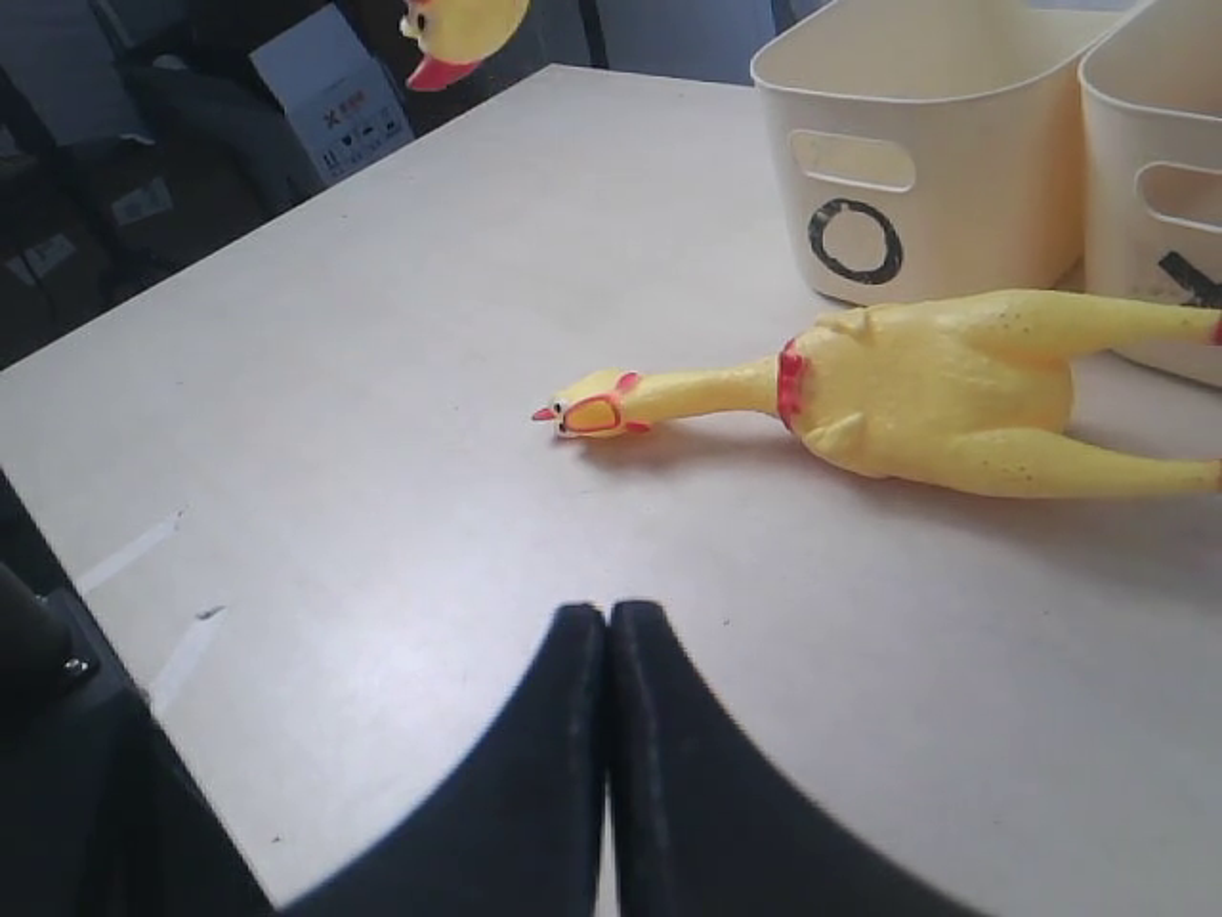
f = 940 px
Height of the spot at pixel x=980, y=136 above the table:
12.5cm
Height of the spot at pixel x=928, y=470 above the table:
2.4cm
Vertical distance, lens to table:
33.8cm
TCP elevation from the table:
24.2cm
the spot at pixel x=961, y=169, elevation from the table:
10.8cm
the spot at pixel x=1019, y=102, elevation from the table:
13.6cm
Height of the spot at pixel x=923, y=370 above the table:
6.0cm
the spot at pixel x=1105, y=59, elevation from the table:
13.9cm
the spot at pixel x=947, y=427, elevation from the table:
4.6cm
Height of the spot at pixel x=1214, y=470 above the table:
5.2cm
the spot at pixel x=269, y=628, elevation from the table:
0.0cm
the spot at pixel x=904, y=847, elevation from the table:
0.0cm
